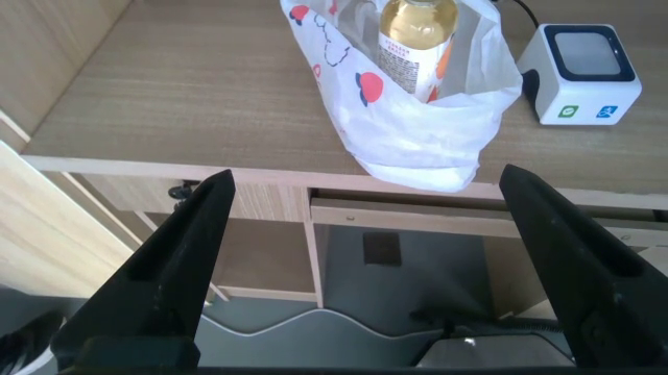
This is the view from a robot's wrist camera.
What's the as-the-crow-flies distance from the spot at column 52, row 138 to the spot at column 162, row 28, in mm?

230

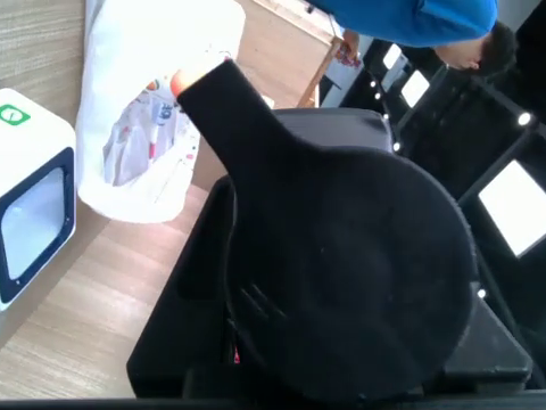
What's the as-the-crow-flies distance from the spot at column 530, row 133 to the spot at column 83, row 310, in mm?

3667

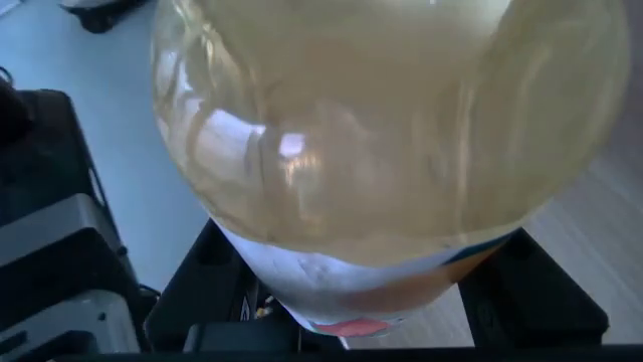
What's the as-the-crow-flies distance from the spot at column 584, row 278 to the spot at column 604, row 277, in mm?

13

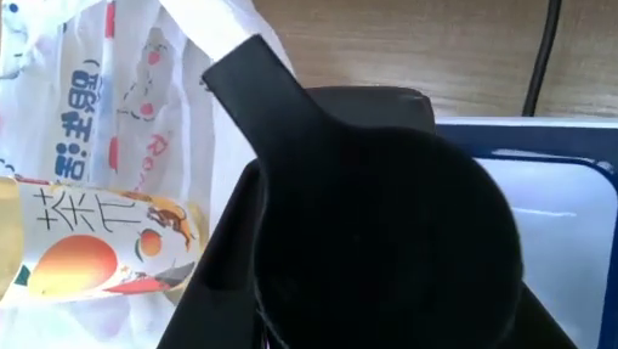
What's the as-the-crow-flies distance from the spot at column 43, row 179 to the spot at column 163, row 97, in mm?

113

